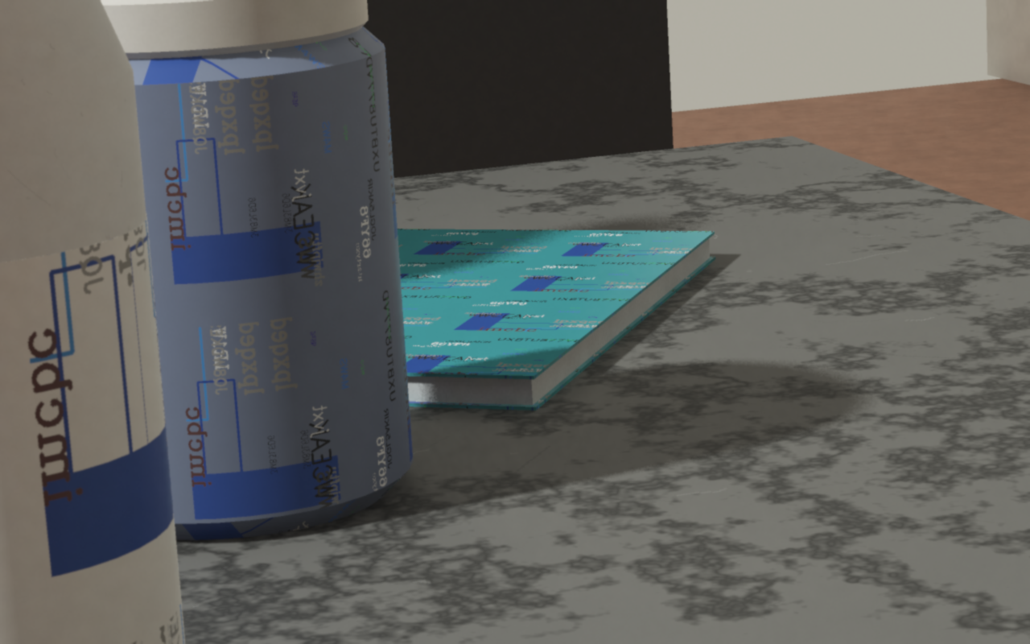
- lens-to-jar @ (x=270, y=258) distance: 622 mm
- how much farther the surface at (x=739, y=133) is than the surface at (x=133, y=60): 4676 mm
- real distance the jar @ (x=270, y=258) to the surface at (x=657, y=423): 143 mm
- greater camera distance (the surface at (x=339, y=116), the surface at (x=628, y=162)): the surface at (x=628, y=162)
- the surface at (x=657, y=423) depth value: 719 mm
